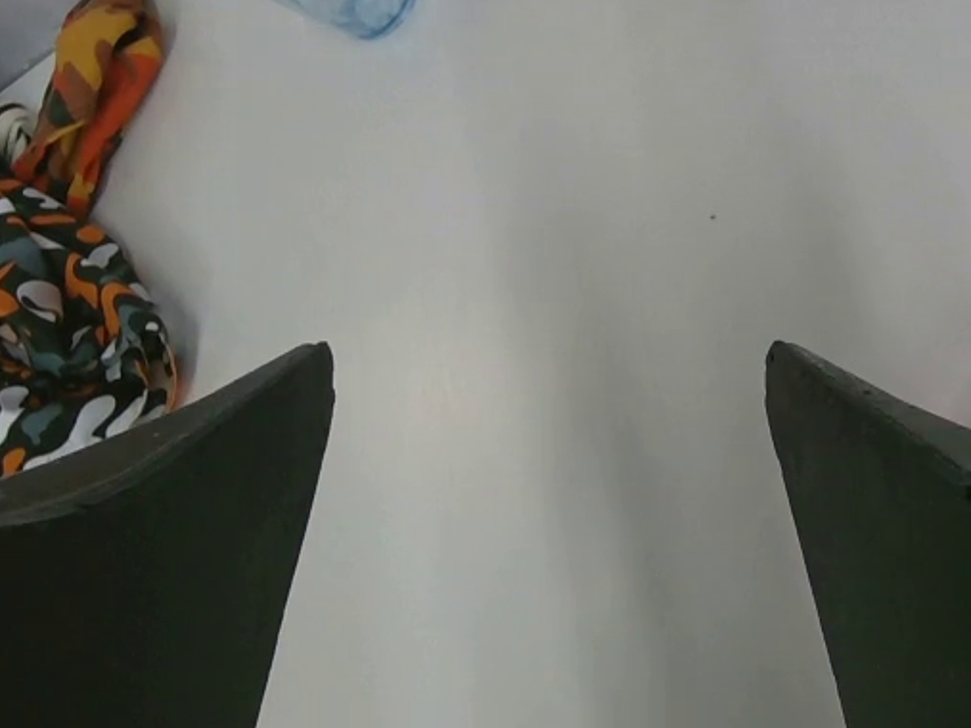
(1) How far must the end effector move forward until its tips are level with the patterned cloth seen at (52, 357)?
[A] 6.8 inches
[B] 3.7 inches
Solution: A
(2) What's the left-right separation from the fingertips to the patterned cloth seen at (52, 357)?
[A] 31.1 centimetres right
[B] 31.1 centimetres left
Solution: B
